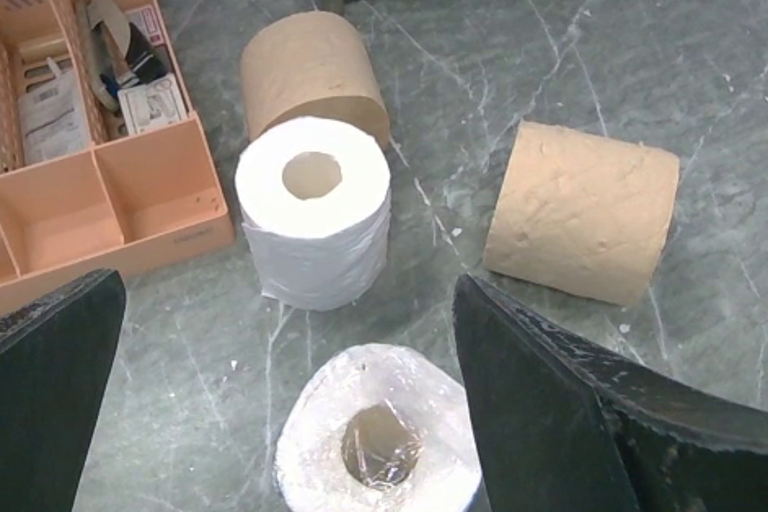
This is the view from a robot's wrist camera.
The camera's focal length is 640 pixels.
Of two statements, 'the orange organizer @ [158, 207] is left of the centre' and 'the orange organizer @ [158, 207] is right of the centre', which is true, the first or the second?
the first
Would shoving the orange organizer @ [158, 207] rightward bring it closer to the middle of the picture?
yes
